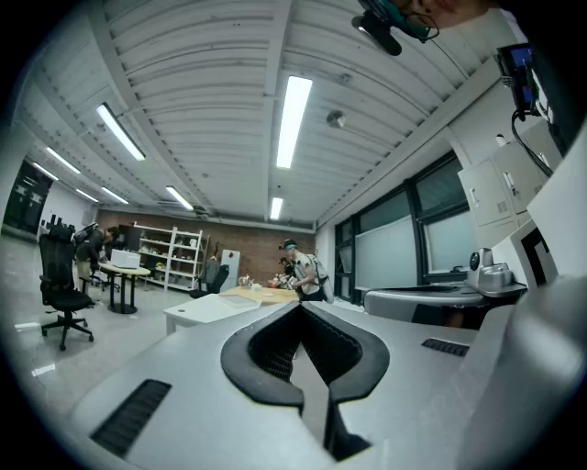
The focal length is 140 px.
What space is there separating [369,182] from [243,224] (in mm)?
3919

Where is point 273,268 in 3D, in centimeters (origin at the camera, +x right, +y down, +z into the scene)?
(-82.2, 123.1, 467.3)

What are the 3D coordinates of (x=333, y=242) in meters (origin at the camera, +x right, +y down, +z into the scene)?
(1.089, 0.302, 4.148)

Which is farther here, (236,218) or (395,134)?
(236,218)

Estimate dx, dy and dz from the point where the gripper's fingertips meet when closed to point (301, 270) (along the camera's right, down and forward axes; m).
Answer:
(0.044, 0.481, 1.830)

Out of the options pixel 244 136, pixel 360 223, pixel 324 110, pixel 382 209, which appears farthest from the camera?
pixel 360 223

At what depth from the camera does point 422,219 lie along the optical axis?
1.565m

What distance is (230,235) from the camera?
4598 millimetres

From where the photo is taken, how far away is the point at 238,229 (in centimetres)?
470.0

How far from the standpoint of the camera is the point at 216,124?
4.747 ft

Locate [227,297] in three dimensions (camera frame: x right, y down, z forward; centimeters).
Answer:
(-71.0, 65.5, 123.7)

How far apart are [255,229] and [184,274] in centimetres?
275.8

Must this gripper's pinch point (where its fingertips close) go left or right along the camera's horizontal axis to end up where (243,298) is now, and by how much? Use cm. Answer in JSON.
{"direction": "left", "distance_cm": 56.9}

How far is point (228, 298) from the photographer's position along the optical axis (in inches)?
48.04

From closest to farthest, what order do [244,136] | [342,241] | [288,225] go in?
[244,136]
[342,241]
[288,225]

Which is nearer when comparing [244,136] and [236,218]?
[244,136]

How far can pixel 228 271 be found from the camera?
2.720 m

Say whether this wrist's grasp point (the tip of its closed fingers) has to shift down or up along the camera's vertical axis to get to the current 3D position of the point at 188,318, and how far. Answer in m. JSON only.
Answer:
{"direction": "down", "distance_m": 0.479}

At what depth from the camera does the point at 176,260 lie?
3.482 m

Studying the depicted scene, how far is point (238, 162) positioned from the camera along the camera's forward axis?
7.305 ft

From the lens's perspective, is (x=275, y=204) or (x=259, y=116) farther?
(x=275, y=204)

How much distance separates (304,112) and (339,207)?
2.557m

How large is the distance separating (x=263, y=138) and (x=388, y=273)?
2950mm

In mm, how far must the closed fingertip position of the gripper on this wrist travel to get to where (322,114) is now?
1933

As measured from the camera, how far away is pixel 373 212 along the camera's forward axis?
2.876 m

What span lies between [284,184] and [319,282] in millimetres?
2103

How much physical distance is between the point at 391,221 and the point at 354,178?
1.095m
